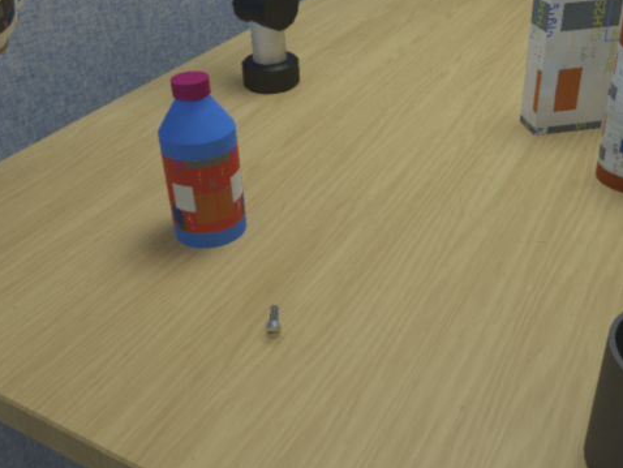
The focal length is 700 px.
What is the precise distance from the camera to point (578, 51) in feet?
2.217

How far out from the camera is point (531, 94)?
713 mm

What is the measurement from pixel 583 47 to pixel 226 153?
0.374 meters

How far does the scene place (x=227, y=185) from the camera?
0.555 meters

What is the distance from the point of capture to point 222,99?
0.845 meters

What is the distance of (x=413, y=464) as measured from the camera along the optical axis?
394mm

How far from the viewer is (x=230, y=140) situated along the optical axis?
541 millimetres

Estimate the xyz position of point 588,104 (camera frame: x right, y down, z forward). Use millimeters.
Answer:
(280, -132, 710)

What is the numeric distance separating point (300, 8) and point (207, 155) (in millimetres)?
714

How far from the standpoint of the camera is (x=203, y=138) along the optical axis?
525 mm

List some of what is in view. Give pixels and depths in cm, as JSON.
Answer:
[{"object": "box", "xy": [581, 24], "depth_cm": 66.1}]

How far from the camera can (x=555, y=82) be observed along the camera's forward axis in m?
0.691

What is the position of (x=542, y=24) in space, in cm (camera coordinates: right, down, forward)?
(22.1, -20.2, 66.6)
